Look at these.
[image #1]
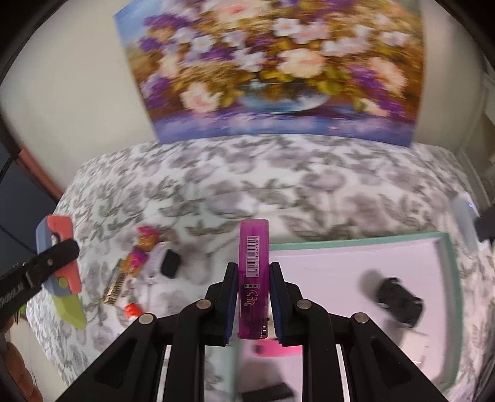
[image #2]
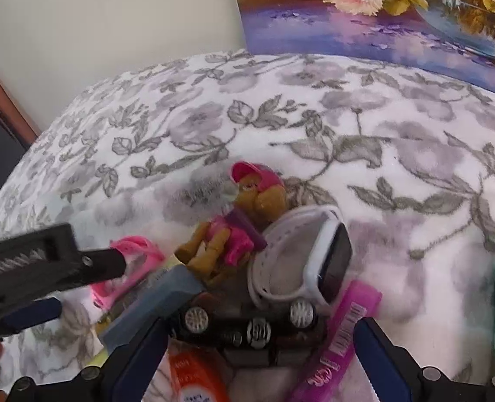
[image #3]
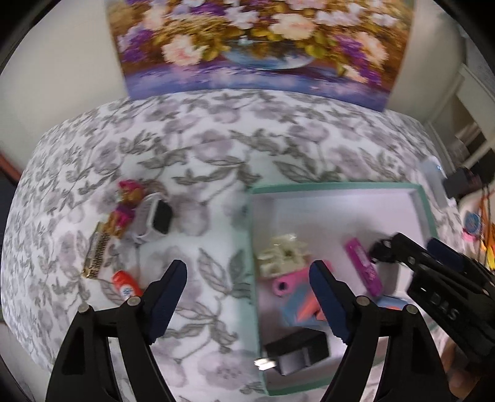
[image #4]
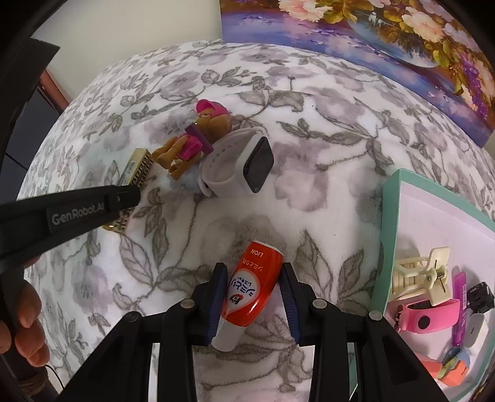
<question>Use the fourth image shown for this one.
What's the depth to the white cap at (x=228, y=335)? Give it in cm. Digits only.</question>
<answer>10.5</answer>
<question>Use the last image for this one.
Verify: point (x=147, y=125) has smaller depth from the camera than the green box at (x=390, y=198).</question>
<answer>no</answer>
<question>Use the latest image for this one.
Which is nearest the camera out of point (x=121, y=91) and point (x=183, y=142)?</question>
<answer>point (x=183, y=142)</answer>
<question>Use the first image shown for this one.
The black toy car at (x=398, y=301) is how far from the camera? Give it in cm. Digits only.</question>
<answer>14.4</answer>
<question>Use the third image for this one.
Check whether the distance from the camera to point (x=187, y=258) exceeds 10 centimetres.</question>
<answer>yes</answer>
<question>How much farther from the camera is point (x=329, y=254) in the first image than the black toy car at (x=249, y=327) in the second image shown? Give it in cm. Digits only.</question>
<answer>11.3</answer>
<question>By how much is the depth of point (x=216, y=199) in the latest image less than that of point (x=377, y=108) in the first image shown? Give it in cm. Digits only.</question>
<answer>10.4</answer>
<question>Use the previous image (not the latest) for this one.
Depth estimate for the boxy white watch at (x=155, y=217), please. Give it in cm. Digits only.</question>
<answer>19.5</answer>
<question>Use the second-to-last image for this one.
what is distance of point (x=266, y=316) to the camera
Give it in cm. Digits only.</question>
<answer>18.3</answer>
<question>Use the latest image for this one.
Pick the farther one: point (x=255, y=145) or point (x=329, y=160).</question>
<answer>point (x=329, y=160)</answer>
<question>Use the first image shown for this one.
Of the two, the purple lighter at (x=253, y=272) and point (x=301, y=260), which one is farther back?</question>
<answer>point (x=301, y=260)</answer>
